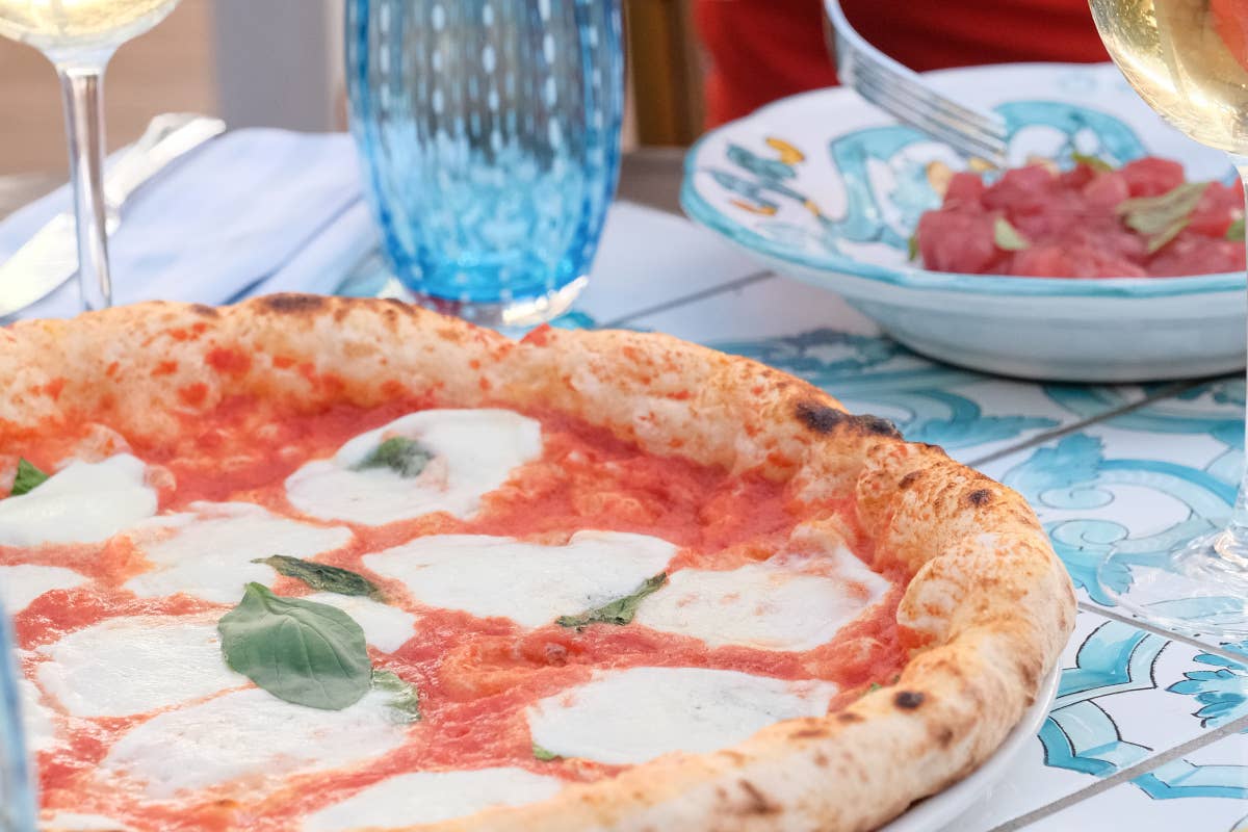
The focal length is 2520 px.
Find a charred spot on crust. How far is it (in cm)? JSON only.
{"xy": [838, 417], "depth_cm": 66.7}
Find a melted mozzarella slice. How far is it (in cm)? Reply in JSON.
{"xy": [524, 571], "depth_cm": 62.9}
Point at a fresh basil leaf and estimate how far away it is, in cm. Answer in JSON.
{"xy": [295, 649], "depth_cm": 58.0}
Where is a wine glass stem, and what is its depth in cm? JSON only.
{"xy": [88, 180], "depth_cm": 76.1}
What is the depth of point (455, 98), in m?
0.833
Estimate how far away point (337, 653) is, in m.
0.581
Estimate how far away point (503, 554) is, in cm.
63.9
